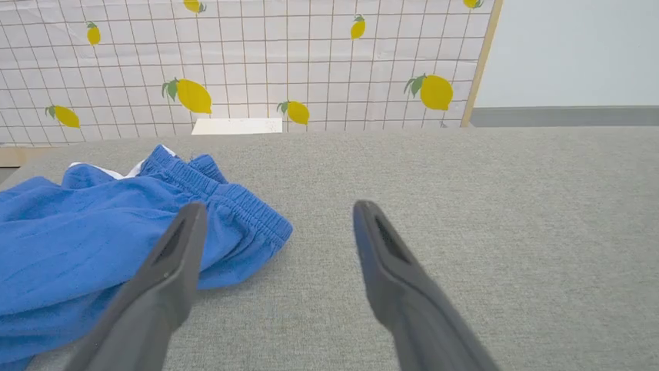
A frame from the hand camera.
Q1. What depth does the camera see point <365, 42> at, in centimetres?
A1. I'd estimate 87.6 cm.

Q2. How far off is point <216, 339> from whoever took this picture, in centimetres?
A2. Somewhere near 22.0 cm.

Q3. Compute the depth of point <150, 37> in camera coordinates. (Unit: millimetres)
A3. 799 mm.

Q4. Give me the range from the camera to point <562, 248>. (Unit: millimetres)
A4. Estimated at 303 mm.

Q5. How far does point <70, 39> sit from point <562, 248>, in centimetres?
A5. About 96.5 cm apart.

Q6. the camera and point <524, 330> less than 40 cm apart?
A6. yes

